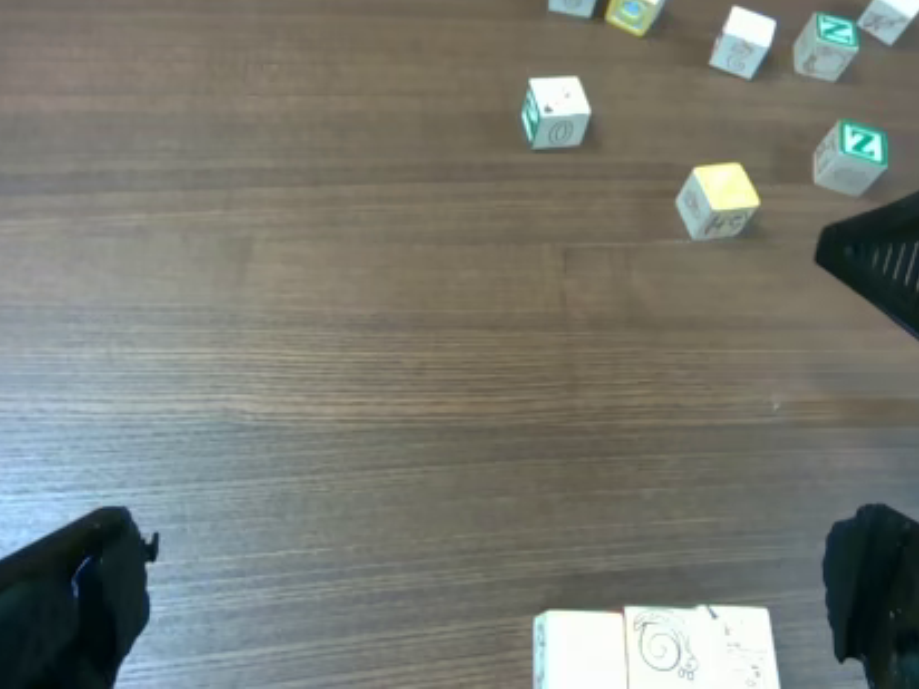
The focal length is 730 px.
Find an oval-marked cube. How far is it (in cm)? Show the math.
Location: (714, 201)
Edge pixels: (702, 167), (732, 234)
Apparent span = sqrt((732 - 702)^2 + (234 - 167)^2) = 73 px
True span ≈ 4.2 cm
Depth = focal length * true span / apparent span = 730 * 4.2 / 73 = 42.0 cm
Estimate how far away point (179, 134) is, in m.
0.40
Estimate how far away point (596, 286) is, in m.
0.39
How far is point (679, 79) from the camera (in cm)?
48.0
